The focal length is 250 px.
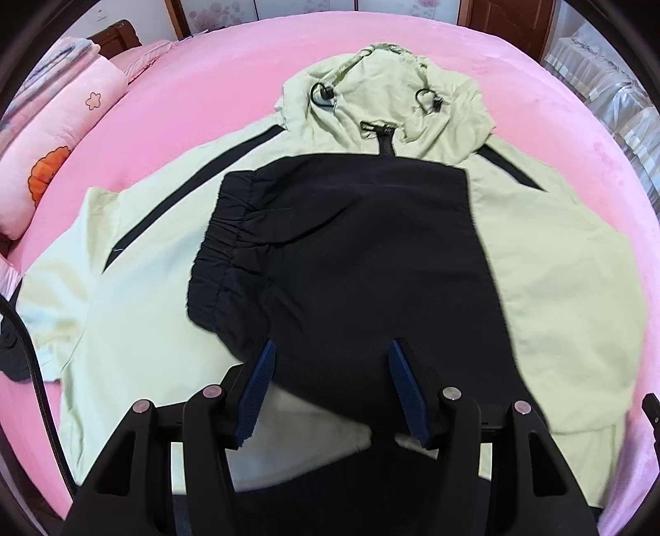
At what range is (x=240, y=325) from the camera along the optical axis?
12.8cm

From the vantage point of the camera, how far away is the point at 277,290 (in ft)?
0.45

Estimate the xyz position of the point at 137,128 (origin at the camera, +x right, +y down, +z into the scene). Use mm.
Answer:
(-323, -257, 280)

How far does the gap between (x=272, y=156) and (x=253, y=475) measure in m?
0.21

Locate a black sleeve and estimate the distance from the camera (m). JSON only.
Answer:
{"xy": [351, 248], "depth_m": 0.140}

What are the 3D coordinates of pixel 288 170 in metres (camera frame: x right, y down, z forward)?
(-0.027, -0.073, 0.157)

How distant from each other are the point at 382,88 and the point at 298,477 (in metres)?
0.33

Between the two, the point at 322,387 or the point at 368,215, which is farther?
the point at 368,215

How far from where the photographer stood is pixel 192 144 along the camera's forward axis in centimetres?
22.3

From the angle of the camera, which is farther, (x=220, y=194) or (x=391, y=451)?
(x=220, y=194)

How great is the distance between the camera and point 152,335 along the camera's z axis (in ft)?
0.43

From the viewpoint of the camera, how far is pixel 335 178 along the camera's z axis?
0.520 feet

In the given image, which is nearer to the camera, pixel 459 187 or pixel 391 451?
pixel 391 451

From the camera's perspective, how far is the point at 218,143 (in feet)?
0.67

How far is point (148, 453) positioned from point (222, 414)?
0.03 metres

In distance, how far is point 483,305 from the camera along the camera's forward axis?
0.13m

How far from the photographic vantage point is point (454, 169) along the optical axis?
0.16 m

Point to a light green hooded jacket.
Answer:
(557,264)

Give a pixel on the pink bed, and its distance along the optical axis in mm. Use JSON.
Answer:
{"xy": [231, 95], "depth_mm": 268}

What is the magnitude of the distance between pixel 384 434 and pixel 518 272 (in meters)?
0.13
